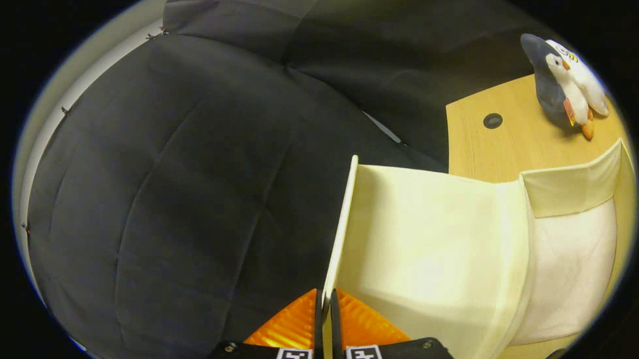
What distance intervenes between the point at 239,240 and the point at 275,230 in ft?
0.361

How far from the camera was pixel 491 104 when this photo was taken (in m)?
0.404

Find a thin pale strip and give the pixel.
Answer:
(342, 224)

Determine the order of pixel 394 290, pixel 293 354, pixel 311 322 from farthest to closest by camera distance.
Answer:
pixel 394 290 > pixel 311 322 > pixel 293 354

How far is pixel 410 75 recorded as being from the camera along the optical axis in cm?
55.0

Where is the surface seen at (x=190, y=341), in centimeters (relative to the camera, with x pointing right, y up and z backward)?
(-39.3, -52.2, -35.6)

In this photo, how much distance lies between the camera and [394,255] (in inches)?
7.27

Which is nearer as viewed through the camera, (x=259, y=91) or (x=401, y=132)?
(x=259, y=91)

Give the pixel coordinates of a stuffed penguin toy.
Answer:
(567, 84)

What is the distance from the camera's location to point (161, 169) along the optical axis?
48.4cm

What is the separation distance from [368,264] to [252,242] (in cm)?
46.3

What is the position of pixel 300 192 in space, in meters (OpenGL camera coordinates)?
(-0.058, -0.045, -0.655)

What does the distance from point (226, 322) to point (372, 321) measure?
600 mm

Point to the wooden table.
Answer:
[489, 150]

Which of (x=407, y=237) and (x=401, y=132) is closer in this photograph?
(x=407, y=237)

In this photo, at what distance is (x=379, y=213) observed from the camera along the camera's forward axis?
21.2 cm

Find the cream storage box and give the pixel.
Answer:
(559, 277)

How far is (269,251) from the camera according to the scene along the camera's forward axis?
1.895ft

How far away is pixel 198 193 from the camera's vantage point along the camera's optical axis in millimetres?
524

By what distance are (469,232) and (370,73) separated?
63.2cm

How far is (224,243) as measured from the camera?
1.713 feet
